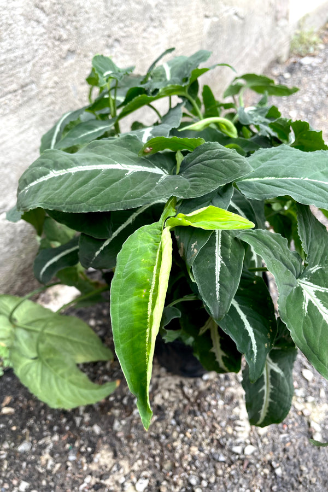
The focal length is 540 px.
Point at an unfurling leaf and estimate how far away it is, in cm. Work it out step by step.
Pixel: (140, 306)
Edge pixels: (145, 427), (146, 226)
Apparent size = sqrt((146 - 145)^2 + (427 - 226)^2) = 201 px
Actual size: about 13.0 cm
Distance from the camera = focal length * actual size / apparent size = 540 * 13.0 / 201 = 34.9 cm
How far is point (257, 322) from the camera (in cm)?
45.1
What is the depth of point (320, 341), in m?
0.397
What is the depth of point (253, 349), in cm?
43.3
